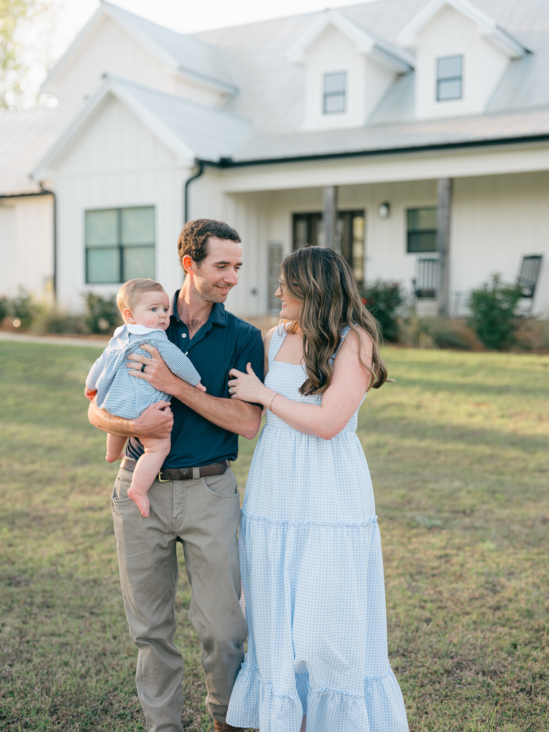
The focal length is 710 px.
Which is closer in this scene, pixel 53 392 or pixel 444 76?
pixel 53 392

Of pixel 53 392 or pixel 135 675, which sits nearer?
pixel 135 675

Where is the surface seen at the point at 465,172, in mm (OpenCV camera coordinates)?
(3662, -3706, 13500)

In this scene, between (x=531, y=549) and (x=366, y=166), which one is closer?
(x=531, y=549)

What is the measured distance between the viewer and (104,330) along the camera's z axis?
604 inches

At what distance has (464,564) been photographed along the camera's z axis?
4.63 m

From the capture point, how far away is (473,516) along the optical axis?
547 centimetres

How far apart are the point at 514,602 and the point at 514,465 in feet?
8.87

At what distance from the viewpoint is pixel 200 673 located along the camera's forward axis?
3492 millimetres

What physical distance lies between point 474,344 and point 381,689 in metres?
11.1

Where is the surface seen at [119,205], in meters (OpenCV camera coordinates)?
(-3.45, -3.58, 15.70)

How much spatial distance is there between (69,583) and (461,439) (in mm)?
4590

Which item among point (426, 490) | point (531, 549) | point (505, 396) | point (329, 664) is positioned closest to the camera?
point (329, 664)

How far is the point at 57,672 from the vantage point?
3436 millimetres

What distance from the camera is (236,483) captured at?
2.85 meters

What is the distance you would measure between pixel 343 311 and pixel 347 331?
8 cm

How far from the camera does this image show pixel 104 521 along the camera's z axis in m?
5.42

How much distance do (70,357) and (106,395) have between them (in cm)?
910

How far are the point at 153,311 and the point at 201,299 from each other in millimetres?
248

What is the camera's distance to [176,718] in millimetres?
2783

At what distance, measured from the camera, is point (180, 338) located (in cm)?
283

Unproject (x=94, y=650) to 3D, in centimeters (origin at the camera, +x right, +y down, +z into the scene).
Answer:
(-93, 148, 366)

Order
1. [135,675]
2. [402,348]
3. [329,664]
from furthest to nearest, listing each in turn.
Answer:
[402,348] > [135,675] > [329,664]
